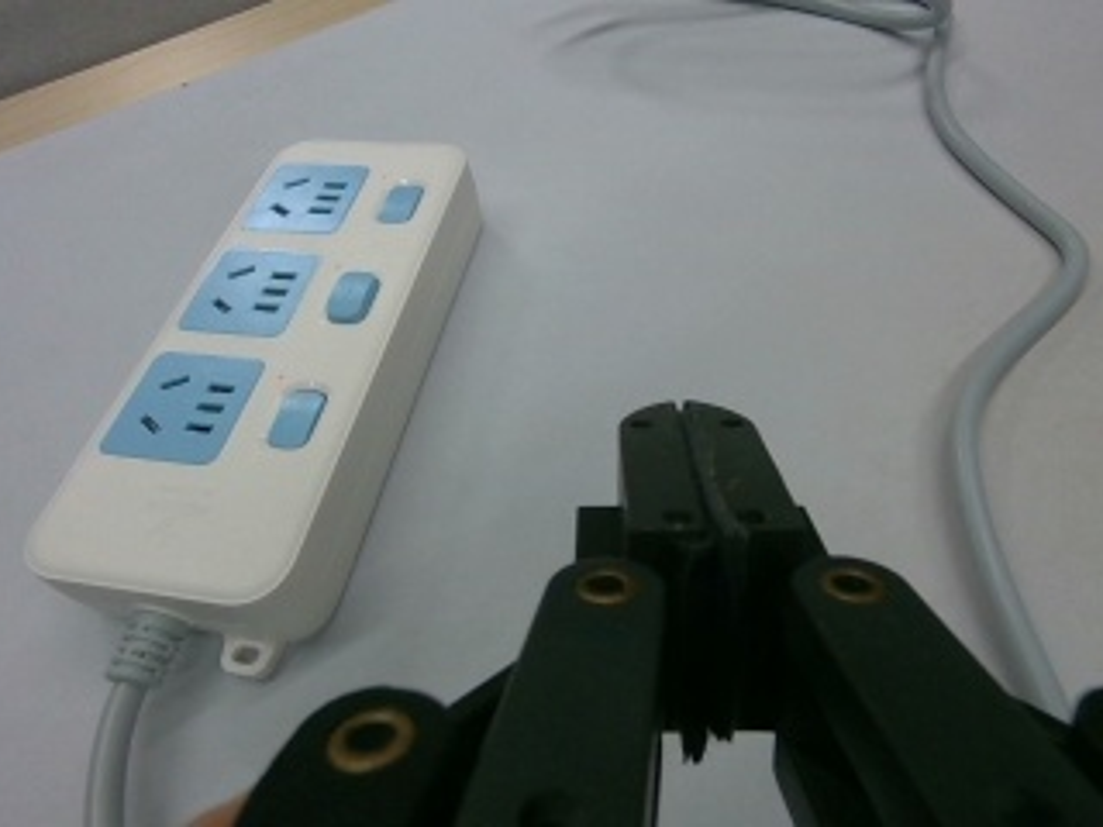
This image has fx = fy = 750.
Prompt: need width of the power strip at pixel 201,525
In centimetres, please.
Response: My estimate is 7.6 cm.

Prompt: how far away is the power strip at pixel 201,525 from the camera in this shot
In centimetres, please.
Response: Depth: 17.9 cm.

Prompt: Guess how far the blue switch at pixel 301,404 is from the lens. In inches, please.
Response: Around 7.7 in.

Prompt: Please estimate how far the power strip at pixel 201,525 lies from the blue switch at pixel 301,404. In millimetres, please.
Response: Looks like 38 mm.

